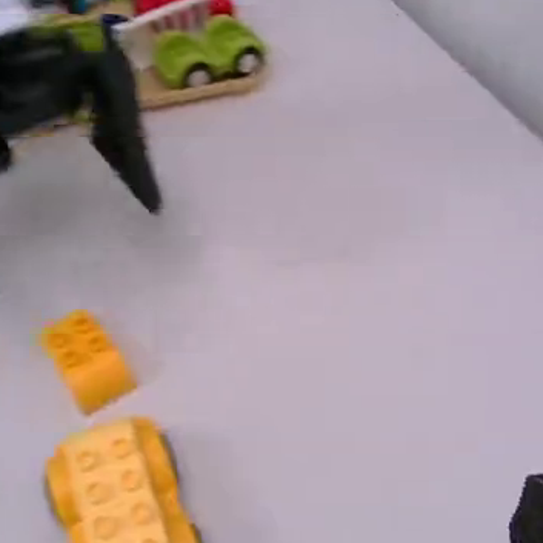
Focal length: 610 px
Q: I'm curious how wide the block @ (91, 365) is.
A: Approx. 3.3 cm.
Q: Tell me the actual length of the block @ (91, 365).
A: Approx. 5.5 cm.
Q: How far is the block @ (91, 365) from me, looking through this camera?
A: Approx. 32.6 cm.
